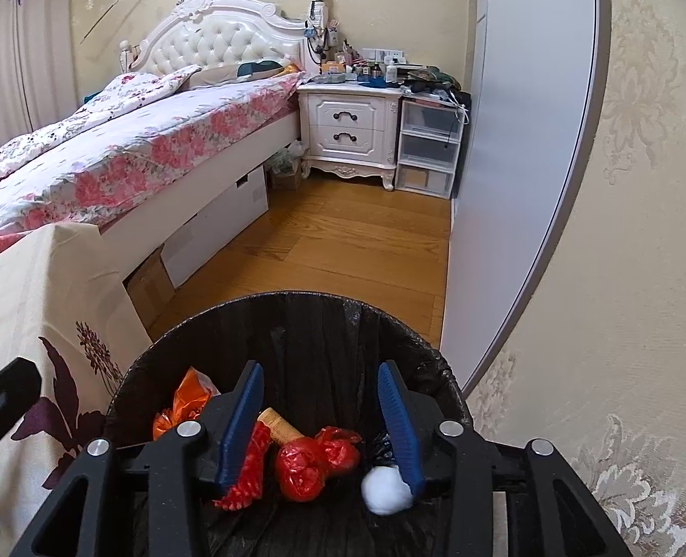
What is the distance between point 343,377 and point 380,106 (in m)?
1.462

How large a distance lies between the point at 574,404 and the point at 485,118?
87.7 centimetres

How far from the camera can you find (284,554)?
146mm

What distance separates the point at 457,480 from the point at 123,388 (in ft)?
0.837

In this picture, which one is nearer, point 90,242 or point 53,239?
point 53,239

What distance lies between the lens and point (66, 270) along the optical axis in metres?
0.248

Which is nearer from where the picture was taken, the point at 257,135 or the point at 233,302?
the point at 233,302

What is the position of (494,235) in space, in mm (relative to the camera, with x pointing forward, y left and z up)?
(542, -284, 82)

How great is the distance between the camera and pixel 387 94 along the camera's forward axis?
4.361 ft

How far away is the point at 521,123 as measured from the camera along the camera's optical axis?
41.5cm

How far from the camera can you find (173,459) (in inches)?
2.25

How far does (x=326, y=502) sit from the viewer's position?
19.8 centimetres

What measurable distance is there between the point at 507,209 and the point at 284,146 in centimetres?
129.2

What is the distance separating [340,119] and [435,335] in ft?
3.788

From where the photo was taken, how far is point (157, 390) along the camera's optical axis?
229 millimetres

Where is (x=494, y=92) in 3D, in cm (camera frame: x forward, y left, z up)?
(65.7, -40.7, 49.2)

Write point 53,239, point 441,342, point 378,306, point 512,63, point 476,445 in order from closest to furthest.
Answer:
1. point 476,445
2. point 53,239
3. point 512,63
4. point 441,342
5. point 378,306

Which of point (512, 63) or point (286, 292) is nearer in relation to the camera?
point (286, 292)

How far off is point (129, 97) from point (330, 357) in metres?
2.036

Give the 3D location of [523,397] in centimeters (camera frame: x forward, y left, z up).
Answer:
(24.5, -17.1, -10.8)

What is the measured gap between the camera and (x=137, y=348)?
42.6 cm

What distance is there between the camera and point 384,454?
0.238m

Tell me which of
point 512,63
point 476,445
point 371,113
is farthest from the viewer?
point 371,113
